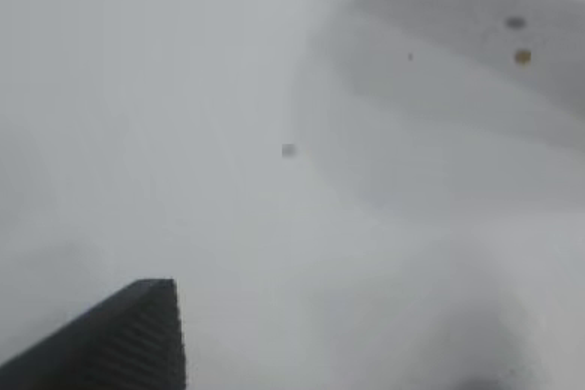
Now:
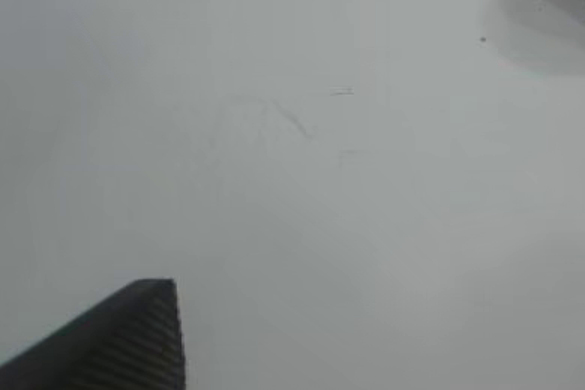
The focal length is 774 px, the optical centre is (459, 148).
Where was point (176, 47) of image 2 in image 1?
out of view
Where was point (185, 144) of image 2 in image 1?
out of view
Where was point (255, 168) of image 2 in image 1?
out of view
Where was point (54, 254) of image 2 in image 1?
out of view
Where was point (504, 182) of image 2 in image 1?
out of view
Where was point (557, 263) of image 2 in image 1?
out of view
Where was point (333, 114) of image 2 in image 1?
out of view
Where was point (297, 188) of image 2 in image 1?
out of view
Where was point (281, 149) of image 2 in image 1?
out of view
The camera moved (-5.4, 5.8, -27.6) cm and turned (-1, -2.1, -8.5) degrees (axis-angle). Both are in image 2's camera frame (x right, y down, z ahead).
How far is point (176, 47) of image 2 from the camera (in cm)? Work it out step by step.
In image 1: out of view, so can't triangulate
Depth by eye ≈ 48.9 cm
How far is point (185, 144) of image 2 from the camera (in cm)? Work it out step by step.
In image 1: out of view, so can't triangulate
Depth by eye ≈ 44.6 cm
